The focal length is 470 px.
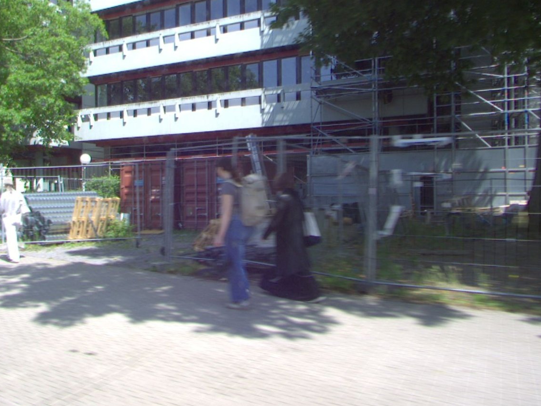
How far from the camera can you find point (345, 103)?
26.9 m

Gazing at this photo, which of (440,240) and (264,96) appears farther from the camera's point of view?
(264,96)

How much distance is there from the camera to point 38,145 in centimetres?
3557

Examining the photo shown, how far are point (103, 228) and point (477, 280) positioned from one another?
9877 mm

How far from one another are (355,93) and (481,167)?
8.31m

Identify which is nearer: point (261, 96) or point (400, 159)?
point (400, 159)

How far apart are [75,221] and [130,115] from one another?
22311 mm

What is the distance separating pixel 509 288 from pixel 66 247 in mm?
9562

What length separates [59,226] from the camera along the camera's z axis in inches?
461

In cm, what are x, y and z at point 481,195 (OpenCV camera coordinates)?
(925, -34, 2256)

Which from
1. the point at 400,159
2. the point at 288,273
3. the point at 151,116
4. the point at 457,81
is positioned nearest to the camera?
the point at 288,273

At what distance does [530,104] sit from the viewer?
950 inches

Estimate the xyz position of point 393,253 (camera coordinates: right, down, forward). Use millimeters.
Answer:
(2537, 1024, 10420)

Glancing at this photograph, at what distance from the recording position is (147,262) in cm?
907

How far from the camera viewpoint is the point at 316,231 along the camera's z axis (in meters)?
5.86

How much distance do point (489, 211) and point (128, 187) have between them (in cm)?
1530

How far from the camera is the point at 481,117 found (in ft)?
76.4

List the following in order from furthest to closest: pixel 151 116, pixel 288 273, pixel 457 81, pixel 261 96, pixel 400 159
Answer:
pixel 151 116, pixel 261 96, pixel 400 159, pixel 457 81, pixel 288 273

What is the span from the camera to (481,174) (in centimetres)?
2255

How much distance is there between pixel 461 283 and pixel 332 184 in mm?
17217

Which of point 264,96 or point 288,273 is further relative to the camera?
point 264,96

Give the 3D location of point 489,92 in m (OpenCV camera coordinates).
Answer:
(10.55, -5.22, 24.70)

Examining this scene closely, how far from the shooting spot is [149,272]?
7.65 m
